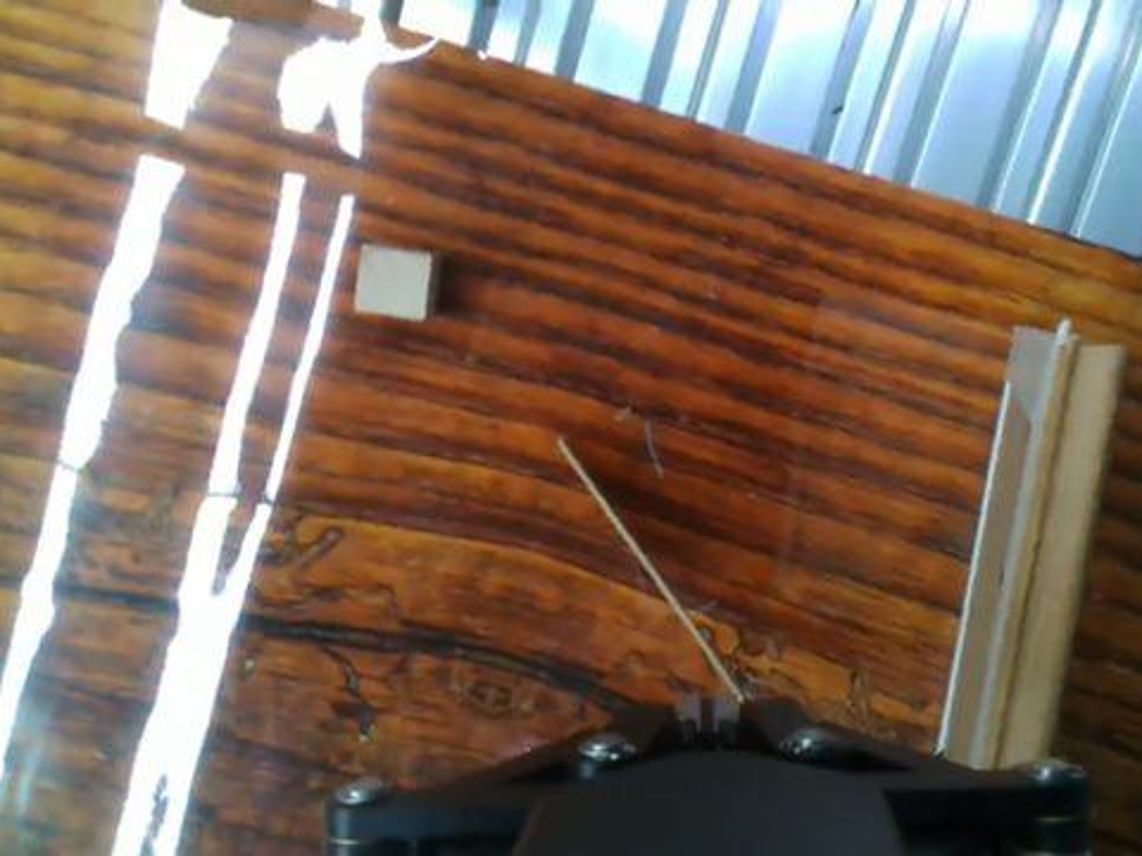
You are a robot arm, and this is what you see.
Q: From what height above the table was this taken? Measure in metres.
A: 0.501 metres
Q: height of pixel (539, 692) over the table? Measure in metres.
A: 0.000 metres
